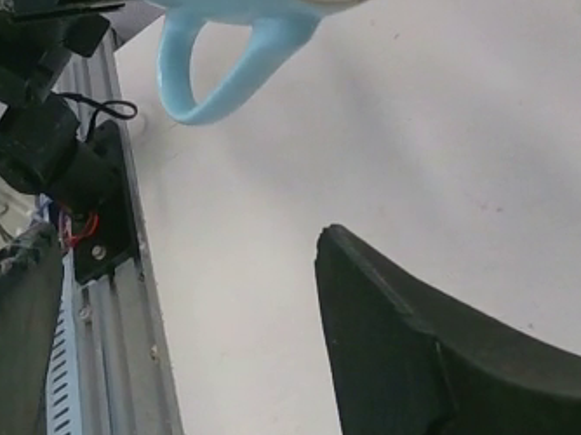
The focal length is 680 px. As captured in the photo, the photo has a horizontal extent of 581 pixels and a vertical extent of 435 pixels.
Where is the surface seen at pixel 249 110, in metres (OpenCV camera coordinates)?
(-0.038, -0.097, 0.612)

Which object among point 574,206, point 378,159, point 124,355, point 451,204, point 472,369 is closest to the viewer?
point 472,369

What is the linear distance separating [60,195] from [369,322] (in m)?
0.554

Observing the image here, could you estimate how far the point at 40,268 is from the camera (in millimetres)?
122

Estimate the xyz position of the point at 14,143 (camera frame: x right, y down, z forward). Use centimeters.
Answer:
(-23.1, -6.1, 54.1)

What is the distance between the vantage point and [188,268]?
549 mm

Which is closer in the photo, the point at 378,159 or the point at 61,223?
the point at 378,159

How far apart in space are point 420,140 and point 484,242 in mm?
98

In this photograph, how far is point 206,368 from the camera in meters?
0.489

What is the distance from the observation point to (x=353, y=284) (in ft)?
0.391

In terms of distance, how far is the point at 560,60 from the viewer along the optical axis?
0.468m

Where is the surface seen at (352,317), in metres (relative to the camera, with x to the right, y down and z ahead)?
(0.010, 0.017, 0.121)

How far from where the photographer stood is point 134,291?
0.571m

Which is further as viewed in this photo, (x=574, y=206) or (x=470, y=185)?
(x=470, y=185)

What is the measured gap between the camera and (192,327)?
515 millimetres

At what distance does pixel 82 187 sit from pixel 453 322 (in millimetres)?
567

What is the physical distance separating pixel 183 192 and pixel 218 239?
7.7 centimetres

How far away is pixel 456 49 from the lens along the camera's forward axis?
52.1cm

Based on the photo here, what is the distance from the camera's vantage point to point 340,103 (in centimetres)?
55.6

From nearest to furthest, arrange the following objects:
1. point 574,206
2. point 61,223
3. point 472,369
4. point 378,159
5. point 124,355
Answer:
point 472,369 < point 574,206 < point 378,159 < point 124,355 < point 61,223

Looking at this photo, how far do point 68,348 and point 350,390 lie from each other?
1.649 ft

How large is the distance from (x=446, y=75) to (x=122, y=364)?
0.333 meters

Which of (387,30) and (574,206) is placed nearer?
(574,206)
